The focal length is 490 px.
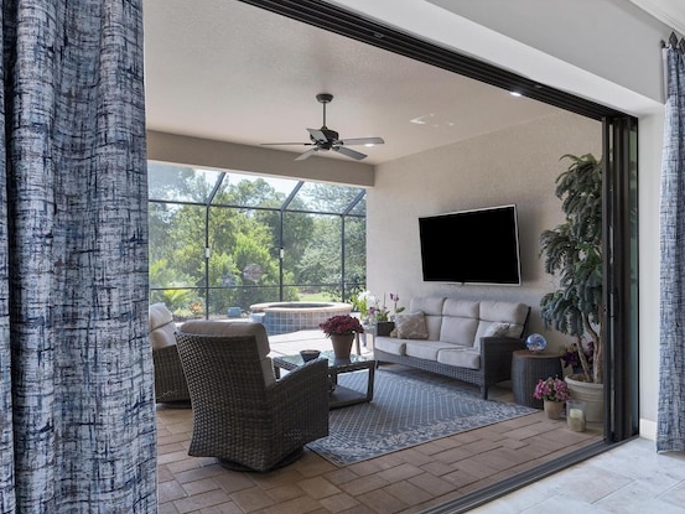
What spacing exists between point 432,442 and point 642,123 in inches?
107

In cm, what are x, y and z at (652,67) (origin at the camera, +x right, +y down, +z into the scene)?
(197, -121, 306)

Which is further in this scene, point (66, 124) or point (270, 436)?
point (270, 436)

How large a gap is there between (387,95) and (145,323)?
377 cm

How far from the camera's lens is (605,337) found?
3436 mm

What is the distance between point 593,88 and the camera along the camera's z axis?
2.85 metres

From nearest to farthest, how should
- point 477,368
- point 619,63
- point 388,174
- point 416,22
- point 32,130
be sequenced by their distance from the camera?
point 32,130 → point 416,22 → point 619,63 → point 477,368 → point 388,174

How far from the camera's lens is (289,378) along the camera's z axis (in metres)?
3.17

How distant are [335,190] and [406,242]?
4387mm

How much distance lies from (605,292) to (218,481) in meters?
2.86

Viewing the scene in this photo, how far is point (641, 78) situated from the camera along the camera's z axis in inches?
117

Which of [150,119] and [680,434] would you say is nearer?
[680,434]

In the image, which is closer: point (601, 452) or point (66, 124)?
point (66, 124)

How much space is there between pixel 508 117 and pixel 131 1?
4524mm

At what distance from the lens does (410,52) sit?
94.4 inches

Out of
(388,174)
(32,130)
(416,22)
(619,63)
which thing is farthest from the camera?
(388,174)

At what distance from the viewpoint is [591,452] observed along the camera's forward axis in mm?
3136

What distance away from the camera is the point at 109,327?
4.26 feet

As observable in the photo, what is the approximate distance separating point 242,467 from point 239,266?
7.32 meters

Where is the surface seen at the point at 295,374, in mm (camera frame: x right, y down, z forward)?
(-309, 776, 3243)

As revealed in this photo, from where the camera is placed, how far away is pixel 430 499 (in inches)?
105

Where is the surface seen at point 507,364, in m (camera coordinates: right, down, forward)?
(1.63, 1.06, 4.78)

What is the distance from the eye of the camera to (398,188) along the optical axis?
23.8ft
